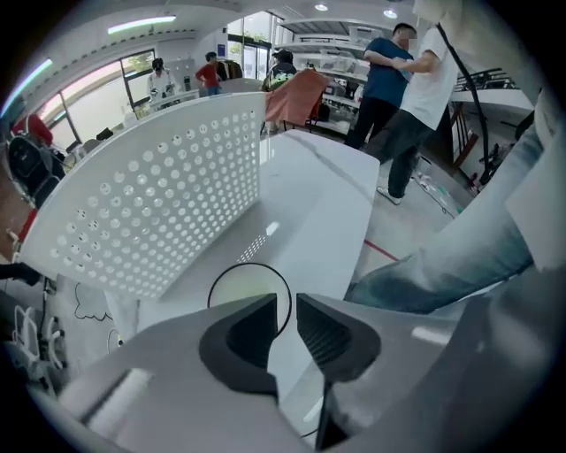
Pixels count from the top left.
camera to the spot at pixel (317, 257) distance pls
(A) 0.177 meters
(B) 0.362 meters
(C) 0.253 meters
(C)
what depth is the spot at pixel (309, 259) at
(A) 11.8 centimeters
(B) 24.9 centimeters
(B)
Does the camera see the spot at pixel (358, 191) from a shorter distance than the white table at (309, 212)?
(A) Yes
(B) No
(B)
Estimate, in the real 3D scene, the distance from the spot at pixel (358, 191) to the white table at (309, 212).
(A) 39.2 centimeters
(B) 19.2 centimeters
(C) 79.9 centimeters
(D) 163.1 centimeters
(B)
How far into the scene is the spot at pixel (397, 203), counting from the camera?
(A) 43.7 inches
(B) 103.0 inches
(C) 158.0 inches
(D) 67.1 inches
(A)
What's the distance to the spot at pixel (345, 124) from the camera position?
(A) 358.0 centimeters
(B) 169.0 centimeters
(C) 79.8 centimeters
(B)
